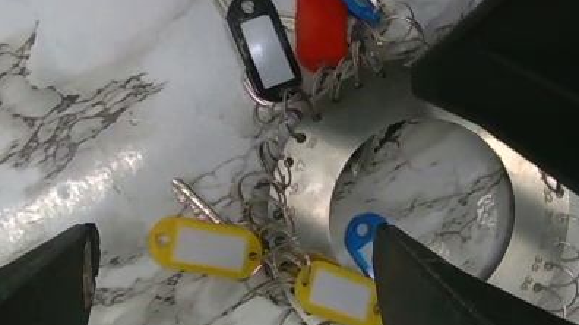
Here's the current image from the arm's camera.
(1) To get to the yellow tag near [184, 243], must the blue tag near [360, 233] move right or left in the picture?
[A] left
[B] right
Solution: A
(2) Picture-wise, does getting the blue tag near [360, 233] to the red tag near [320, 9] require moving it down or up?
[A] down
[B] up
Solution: B
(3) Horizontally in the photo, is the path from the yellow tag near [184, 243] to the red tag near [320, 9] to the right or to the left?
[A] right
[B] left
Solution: A
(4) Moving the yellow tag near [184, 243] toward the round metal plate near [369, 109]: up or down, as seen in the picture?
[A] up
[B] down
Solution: A
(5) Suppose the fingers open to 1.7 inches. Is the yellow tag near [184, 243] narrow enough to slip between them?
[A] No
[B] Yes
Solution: B
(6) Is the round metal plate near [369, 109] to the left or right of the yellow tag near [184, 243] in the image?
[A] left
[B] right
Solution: B
